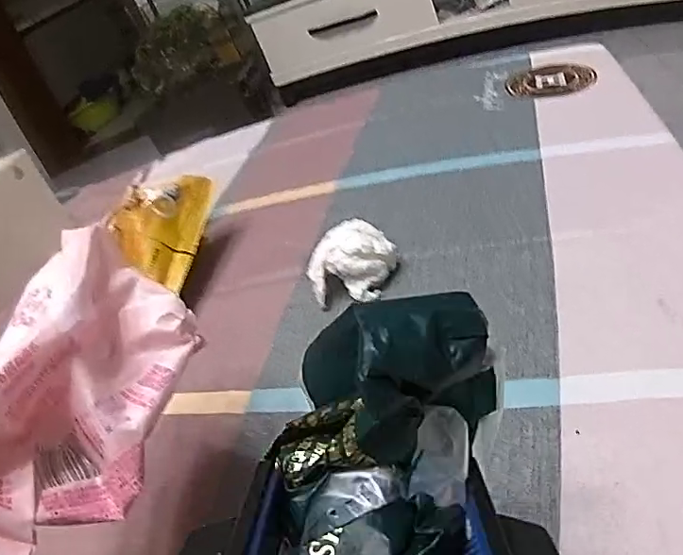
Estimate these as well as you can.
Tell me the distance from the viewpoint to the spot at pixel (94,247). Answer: About 0.212 meters
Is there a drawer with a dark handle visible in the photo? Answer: Yes, a white drawer with a dark handle is visible.
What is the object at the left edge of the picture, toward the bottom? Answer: A crumpled pink plastic package
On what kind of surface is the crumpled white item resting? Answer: It is resting on a multicoloured mat or cloth with broad stripes.
